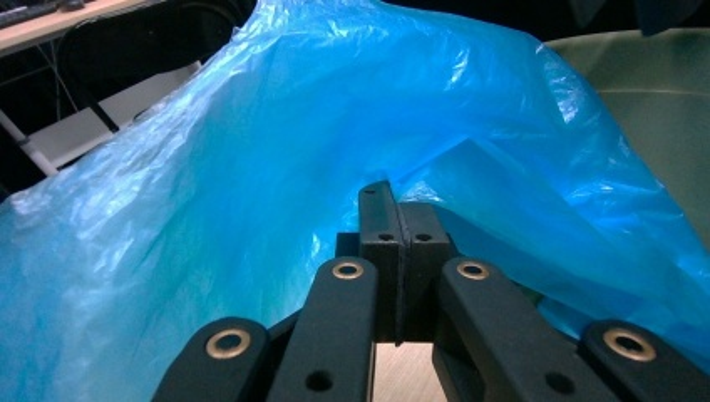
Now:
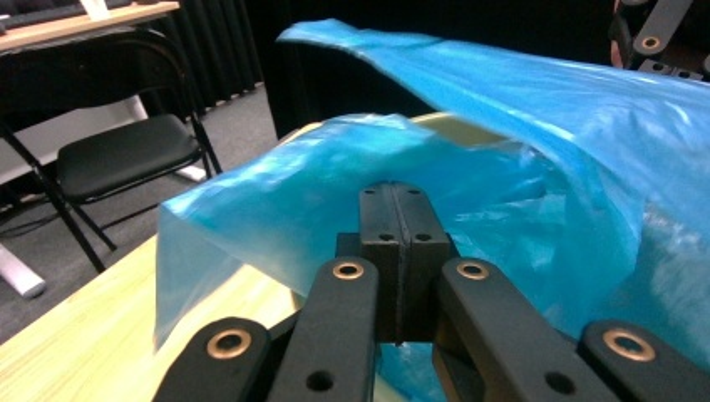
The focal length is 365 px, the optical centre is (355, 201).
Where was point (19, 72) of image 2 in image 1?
[98, 41]
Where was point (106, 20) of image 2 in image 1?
out of view
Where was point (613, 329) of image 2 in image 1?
on the gripper
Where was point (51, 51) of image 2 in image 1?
[123, 18]
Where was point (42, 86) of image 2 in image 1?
[117, 53]
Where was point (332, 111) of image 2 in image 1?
hidden
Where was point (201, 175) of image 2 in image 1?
hidden
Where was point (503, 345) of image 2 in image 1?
on the gripper
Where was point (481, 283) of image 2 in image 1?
on the gripper
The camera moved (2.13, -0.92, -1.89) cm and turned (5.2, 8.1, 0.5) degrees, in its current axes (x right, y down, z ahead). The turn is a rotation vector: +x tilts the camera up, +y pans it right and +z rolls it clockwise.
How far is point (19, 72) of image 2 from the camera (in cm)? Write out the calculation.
Same point in image 1: (98, 41)
Lens distortion: small
Without the rotation = (98, 41) rotated by (-5.2, -8.1, -0.5) degrees = (22, 65)
Parallax in y = 65 - 72 = -7 px, too small to triangulate
Estimated depth ~ 75.8 cm
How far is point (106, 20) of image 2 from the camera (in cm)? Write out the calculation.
Same point in image 1: out of view, so can't triangulate
Estimated depth ~ 113.8 cm
